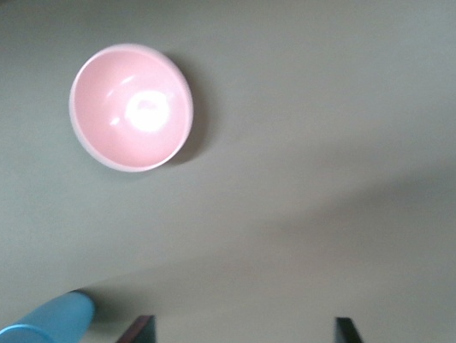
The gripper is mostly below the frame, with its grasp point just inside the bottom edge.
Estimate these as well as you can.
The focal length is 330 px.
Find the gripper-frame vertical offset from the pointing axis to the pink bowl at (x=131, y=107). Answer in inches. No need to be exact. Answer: Move 6 inches up.
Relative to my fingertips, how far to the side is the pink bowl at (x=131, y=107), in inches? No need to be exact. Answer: Estimate: 6 inches left.
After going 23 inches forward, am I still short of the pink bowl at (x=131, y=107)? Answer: no
